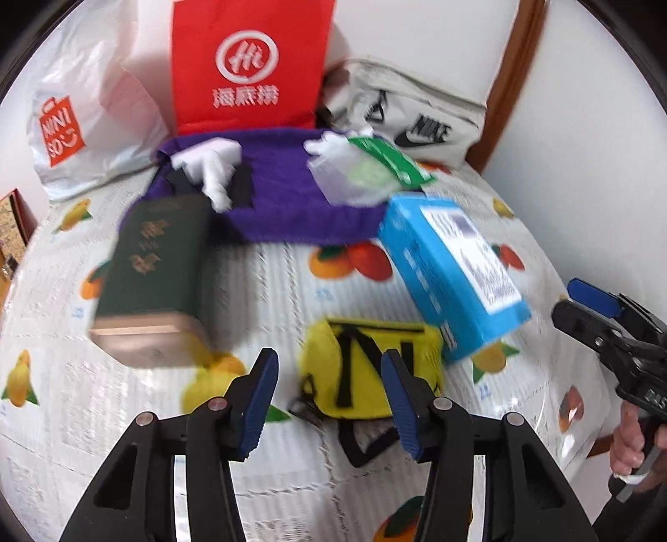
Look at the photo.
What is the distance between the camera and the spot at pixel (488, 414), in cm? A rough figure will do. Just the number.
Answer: 18
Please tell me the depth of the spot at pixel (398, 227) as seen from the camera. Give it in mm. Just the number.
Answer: 229
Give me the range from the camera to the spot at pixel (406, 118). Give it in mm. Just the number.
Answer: 352
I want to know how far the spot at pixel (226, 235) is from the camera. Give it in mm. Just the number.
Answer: 218
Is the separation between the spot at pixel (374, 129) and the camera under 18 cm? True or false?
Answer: false
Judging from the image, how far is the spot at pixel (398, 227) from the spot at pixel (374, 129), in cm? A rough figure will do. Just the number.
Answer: 25
